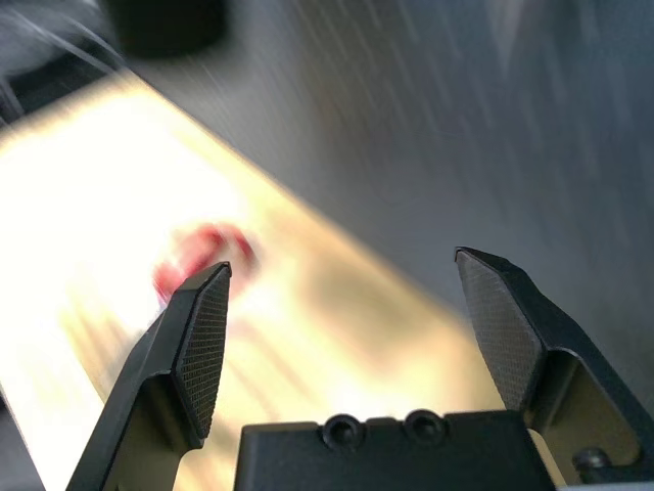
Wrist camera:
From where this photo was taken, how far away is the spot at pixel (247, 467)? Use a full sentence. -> The distance between the lens and the spot at pixel (247, 467) is 6 cm.
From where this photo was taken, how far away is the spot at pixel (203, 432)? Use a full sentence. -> The distance between the lens and the spot at pixel (203, 432) is 9 cm.
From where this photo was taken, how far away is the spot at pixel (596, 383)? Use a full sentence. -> The distance between the lens and the spot at pixel (596, 383) is 7 cm.
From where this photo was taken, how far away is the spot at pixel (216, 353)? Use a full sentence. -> The distance between the lens and the spot at pixel (216, 353) is 11 cm.
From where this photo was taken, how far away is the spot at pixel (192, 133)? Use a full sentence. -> The distance between the lens and the spot at pixel (192, 133) is 45 cm.
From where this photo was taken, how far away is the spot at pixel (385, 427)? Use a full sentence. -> The distance between the lens and the spot at pixel (385, 427) is 6 cm.
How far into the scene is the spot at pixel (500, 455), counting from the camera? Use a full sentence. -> The spot at pixel (500, 455) lies at roughly 6 cm from the camera.
